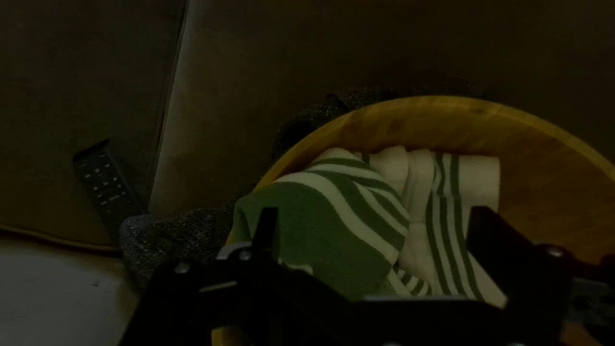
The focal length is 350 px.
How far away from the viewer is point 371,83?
39.9 cm

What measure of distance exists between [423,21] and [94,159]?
15.78 inches

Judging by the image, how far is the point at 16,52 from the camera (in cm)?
39.5

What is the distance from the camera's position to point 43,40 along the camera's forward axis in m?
0.40

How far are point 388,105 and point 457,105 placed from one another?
44 millimetres

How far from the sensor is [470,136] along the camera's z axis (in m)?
0.25

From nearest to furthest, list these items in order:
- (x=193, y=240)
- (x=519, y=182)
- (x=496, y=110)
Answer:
(x=496, y=110) → (x=519, y=182) → (x=193, y=240)

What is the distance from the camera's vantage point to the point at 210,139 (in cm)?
40.9

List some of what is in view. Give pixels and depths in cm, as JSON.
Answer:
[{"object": "striped towel", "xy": [331, 230], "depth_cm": 22.4}, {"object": "black remote", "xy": [109, 187], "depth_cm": 40.5}, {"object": "wooden bowl", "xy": [538, 164], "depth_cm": 24.5}]

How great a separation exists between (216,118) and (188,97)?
0.04 metres

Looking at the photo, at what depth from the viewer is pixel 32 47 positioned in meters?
0.40

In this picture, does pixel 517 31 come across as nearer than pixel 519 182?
No

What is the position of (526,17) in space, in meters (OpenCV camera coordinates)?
(0.231, -0.168, 0.377)

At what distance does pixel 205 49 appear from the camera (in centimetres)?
39.9

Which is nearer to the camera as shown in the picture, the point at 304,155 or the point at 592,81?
the point at 304,155

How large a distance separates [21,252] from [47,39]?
25.2 cm

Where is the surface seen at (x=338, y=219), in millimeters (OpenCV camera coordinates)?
(18, 29, 225)

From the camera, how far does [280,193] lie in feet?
0.68
